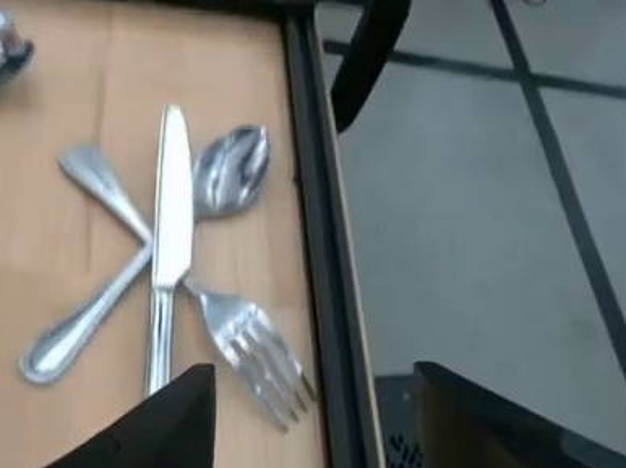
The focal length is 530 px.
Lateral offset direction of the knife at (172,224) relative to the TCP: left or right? Left
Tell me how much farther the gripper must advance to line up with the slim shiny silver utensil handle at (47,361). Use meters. 0.12m
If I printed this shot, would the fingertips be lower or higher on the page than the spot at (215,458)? Higher
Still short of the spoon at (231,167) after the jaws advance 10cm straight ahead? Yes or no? Yes
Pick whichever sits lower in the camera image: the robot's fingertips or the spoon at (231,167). The robot's fingertips
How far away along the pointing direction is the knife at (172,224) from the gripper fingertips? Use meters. 0.18m
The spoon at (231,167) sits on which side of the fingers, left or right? Left
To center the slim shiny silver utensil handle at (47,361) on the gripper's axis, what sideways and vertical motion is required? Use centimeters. Left: 11cm and down: 6cm
